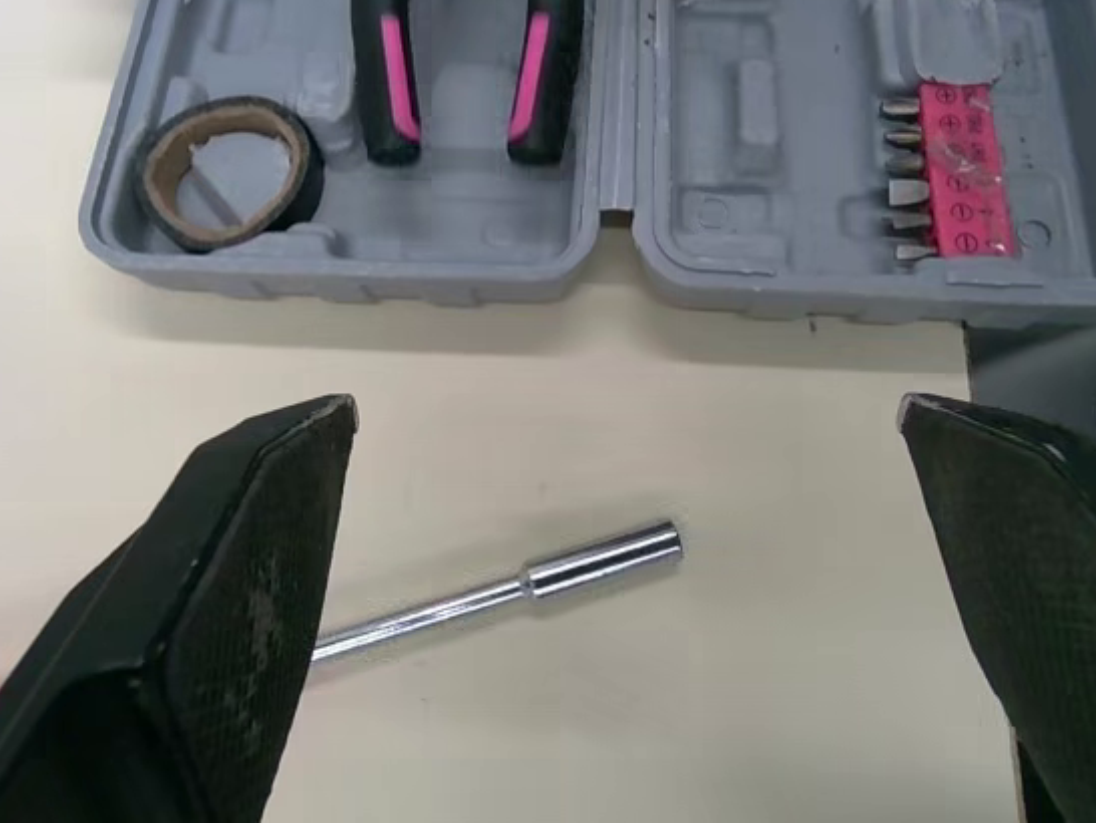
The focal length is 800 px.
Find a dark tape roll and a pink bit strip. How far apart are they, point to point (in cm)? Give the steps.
Dark tape roll: pixel (165, 155), depth: about 19.0 cm
Pink bit strip: pixel (540, 25), depth: about 18.4 cm
Gap in the image plane: about 9.5 cm
Depth gap = 19.0 - 18.4 = 0.6 cm
Total distance = sqrt(gap in the image plane^2 + depth gap^2) = sqrt(9.5^2 + 0.6^2) = 9.5 cm
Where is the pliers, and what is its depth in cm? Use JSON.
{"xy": [374, 65], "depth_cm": 18.2}
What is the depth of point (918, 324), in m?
0.190
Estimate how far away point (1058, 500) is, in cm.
6.9
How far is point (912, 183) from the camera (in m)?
0.184
